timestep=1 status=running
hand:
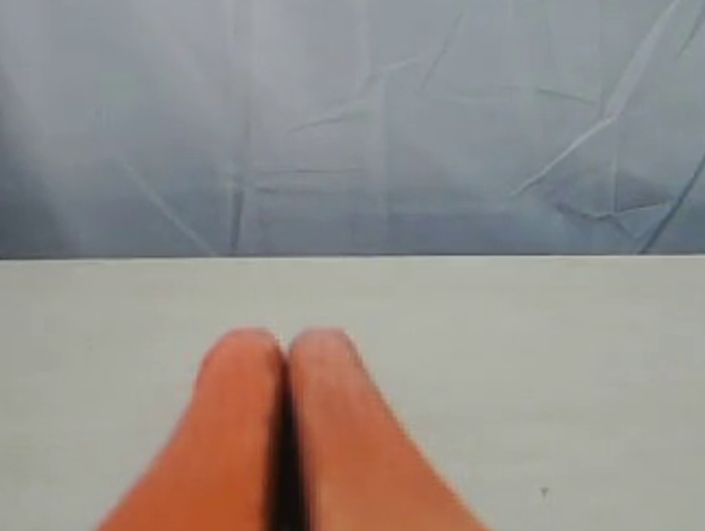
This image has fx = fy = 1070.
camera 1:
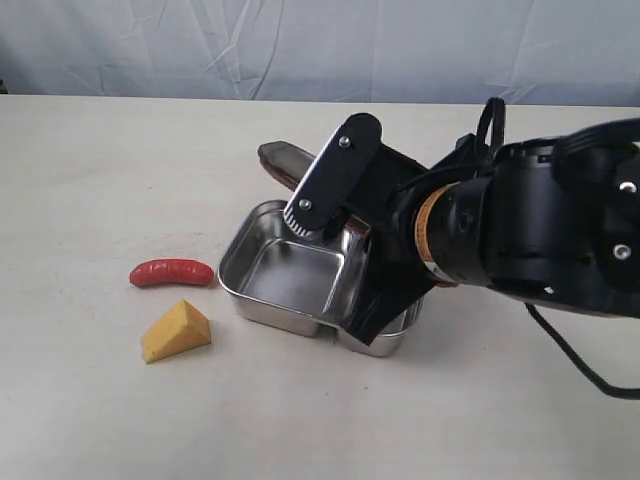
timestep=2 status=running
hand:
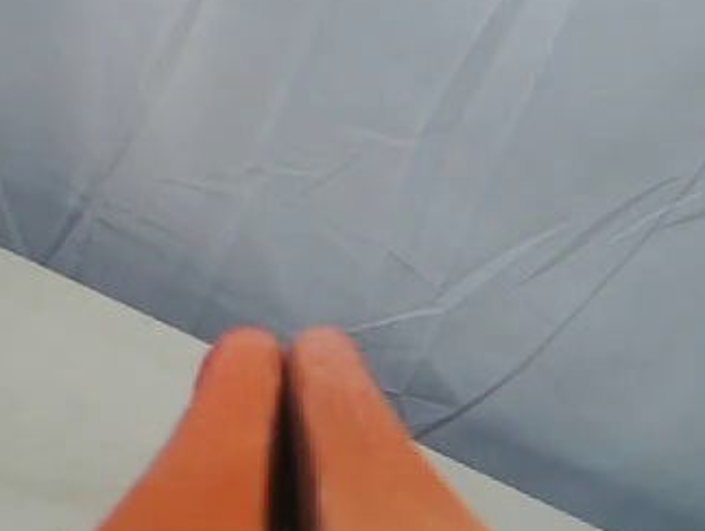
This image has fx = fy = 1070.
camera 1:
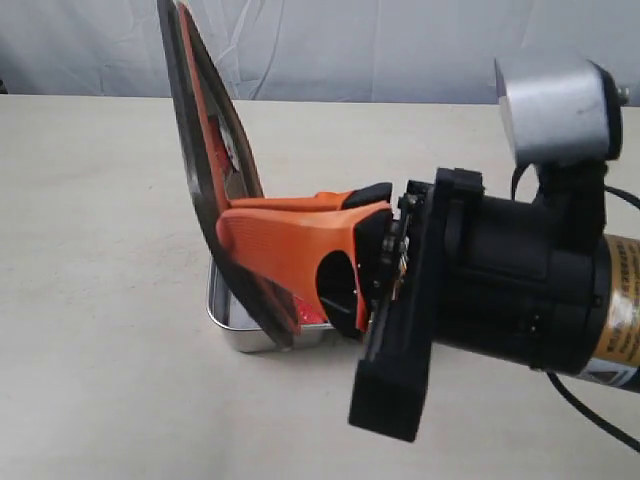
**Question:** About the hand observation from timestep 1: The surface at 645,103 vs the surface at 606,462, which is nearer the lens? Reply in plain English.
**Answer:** The surface at 606,462 is closer to the camera.

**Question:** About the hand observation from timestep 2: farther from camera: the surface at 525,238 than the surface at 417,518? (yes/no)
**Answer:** yes

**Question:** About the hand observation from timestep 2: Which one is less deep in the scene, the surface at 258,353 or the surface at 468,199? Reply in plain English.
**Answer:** Should be the surface at 258,353.

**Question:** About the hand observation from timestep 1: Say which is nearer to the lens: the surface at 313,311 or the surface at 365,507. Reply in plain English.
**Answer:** Should be the surface at 365,507.

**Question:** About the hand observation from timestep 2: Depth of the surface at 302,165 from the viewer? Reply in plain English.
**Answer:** 28.9 inches or so.

